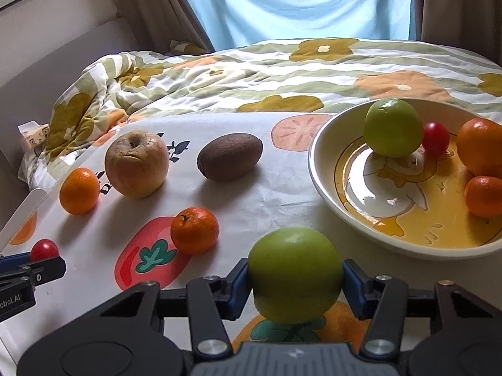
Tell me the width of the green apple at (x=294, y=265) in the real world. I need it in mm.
41
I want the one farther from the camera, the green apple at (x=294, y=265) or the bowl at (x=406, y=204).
bowl
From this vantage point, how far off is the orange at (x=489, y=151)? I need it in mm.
189
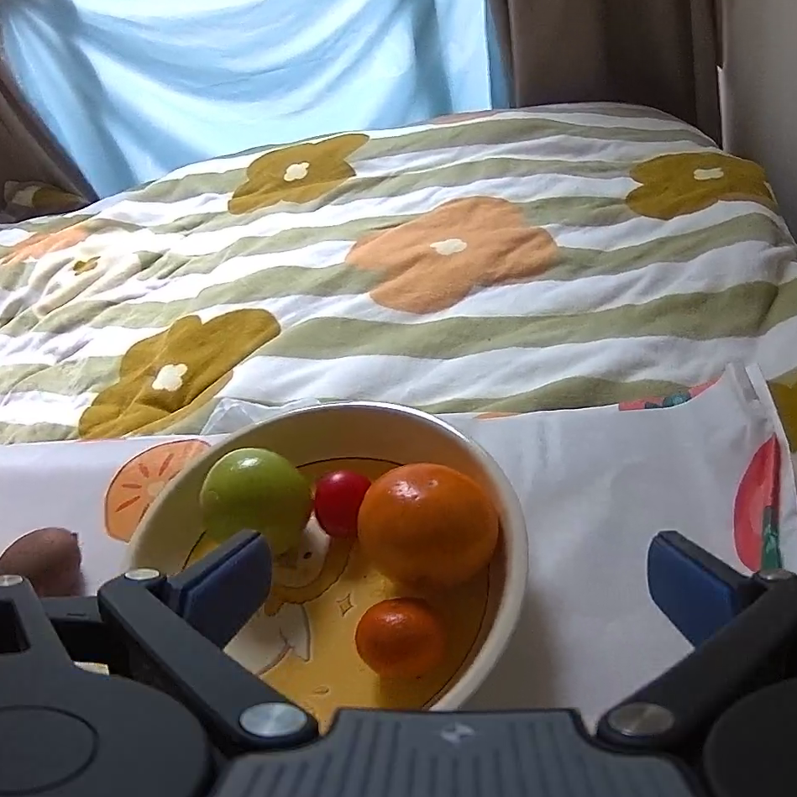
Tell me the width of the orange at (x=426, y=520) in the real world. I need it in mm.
62
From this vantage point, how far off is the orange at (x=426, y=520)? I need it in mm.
257
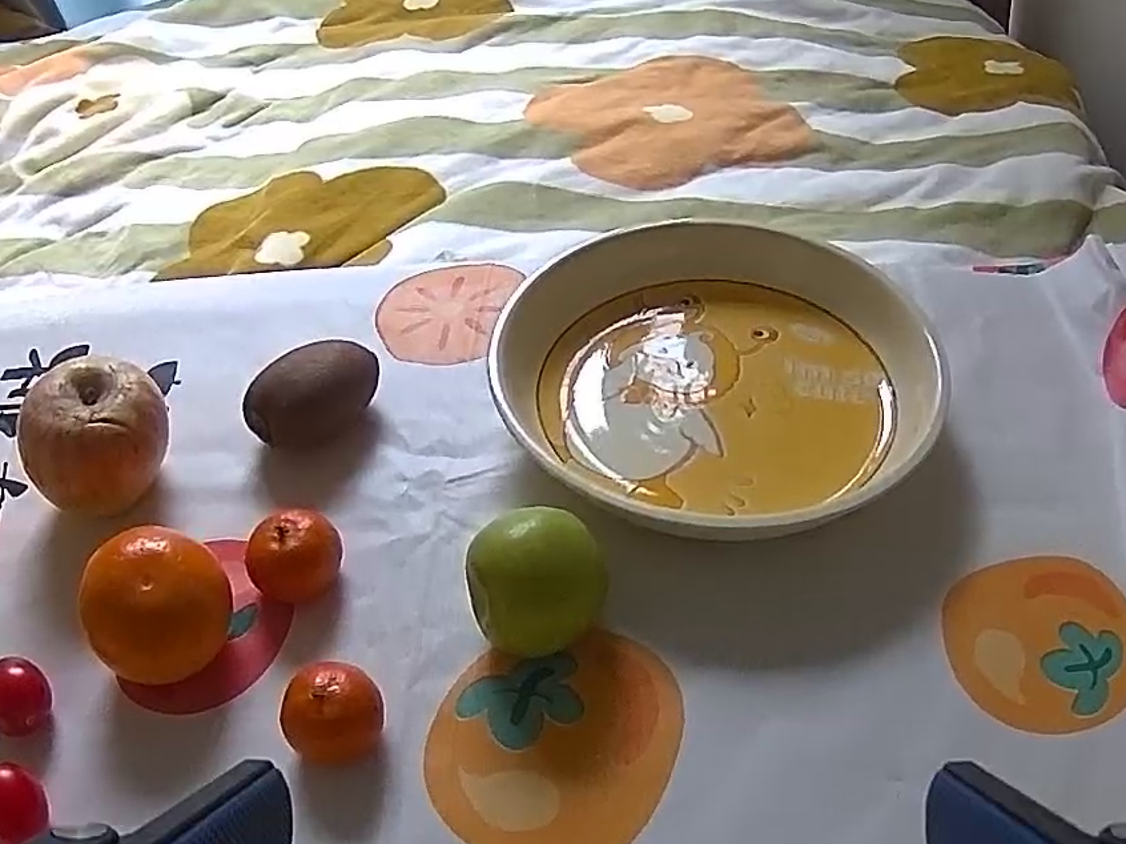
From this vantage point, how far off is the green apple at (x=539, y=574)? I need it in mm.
350
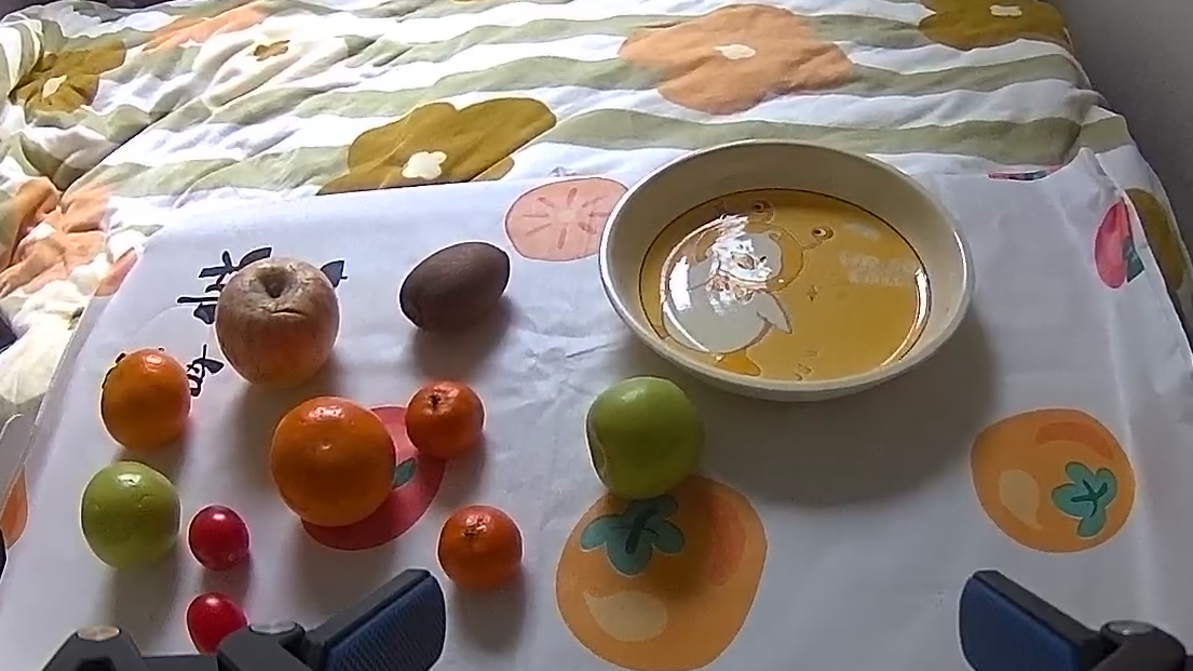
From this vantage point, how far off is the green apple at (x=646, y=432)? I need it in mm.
349
